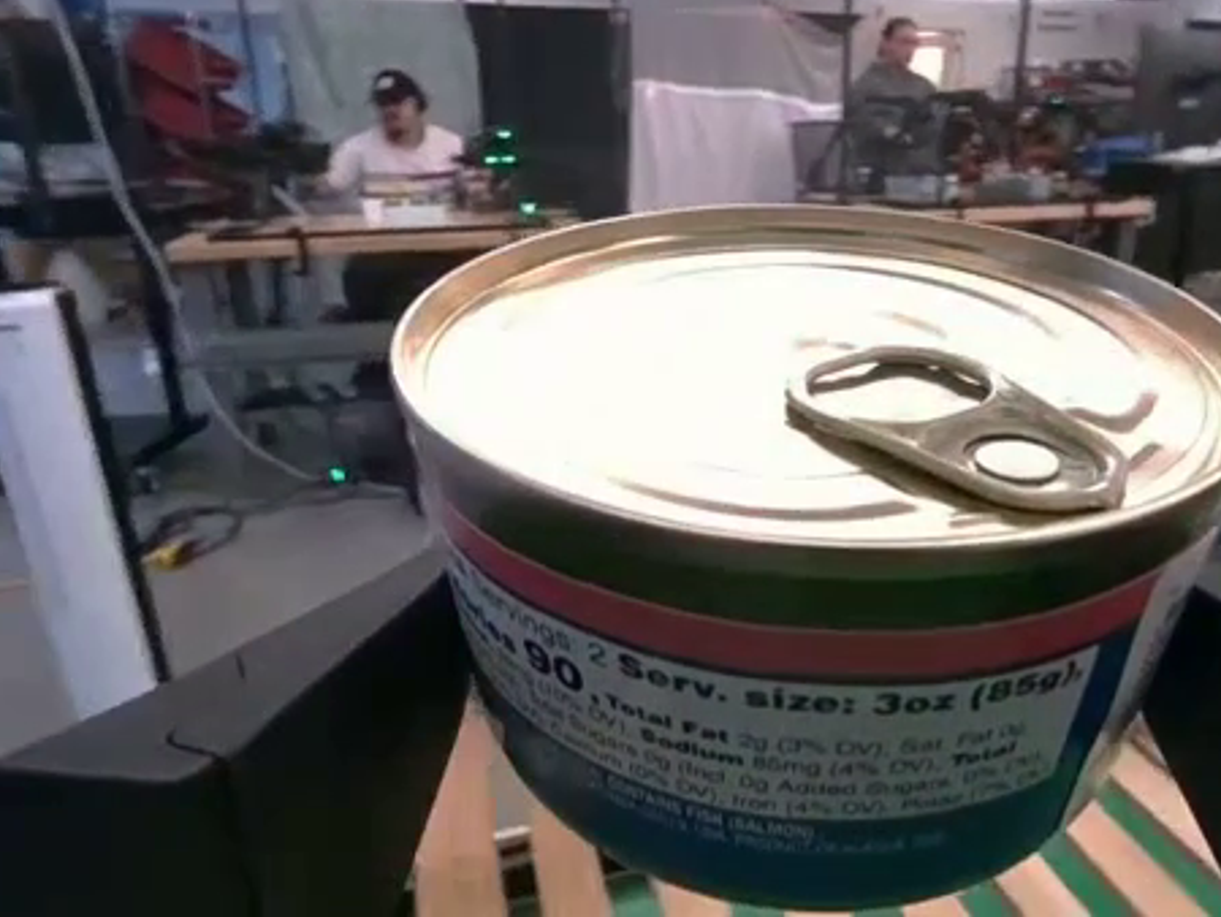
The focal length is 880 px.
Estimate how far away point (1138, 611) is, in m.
0.070
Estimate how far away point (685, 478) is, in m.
0.076
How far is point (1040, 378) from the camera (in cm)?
9.3
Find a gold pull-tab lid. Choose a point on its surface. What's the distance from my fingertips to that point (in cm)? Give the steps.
Where the fingertips would meet: at (807, 590), depth ≈ 11.0 cm
Gold pull-tab lid: at (1010, 451), depth ≈ 8.0 cm
Forward = object depth − fingertip depth = 8.0 − 11.0 = -3.0 cm
Right of the fingertips ≈ 1.6 cm
Down from the fingertips ≈ -1.8 cm
Total distance = √(forward² + right² + down²) = √((-3.0)² + 1.6² + (-1.8)²) = 3.8 cm
